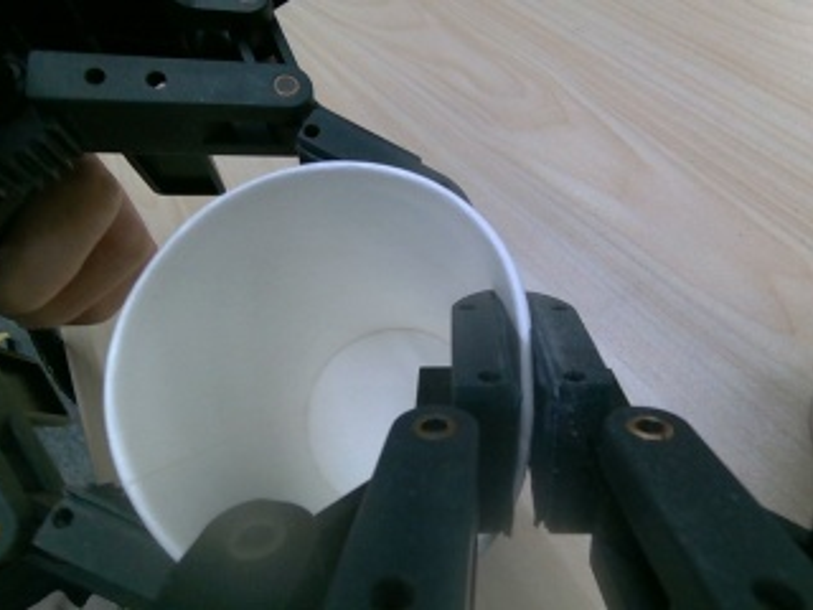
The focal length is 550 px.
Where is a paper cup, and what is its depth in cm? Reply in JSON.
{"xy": [285, 321], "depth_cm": 11.2}
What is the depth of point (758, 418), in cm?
17.2
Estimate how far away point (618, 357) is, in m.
0.193
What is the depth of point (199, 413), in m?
0.091
